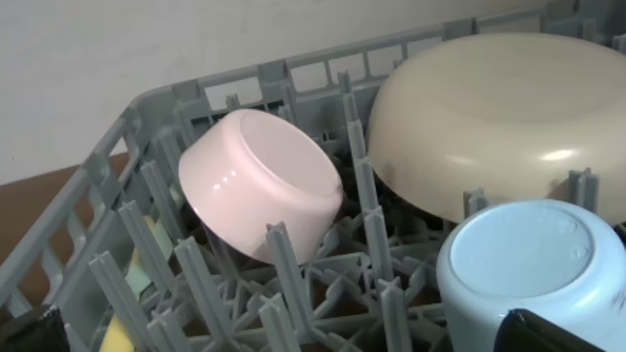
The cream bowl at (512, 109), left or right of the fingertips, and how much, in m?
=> 0.137 meters right
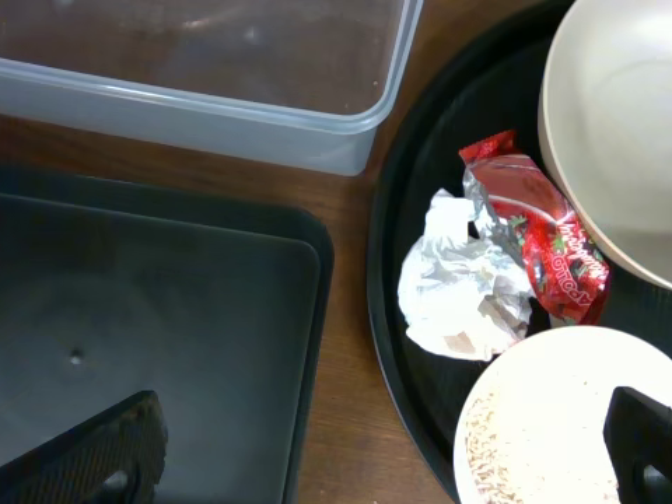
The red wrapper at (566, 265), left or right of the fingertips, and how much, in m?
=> 0.095 meters right
